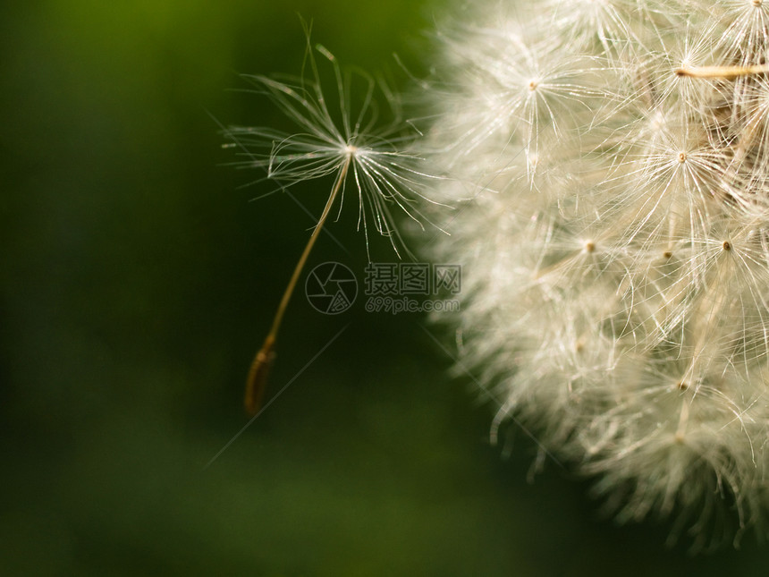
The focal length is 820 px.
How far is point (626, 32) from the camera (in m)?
0.035
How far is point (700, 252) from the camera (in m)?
0.035
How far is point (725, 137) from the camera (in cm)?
3.4
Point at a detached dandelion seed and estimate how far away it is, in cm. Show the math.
Position in the image: (338, 160)
Edge pixels: (255, 412), (351, 74)
Apparent size = √((351 - 255)² + (412 - 74)²) = 351 px
Actual size ≈ 1.6 cm
Distance from the camera = focal length · actual size / apparent size = 820 · 1.6 / 351 = 3.7 cm
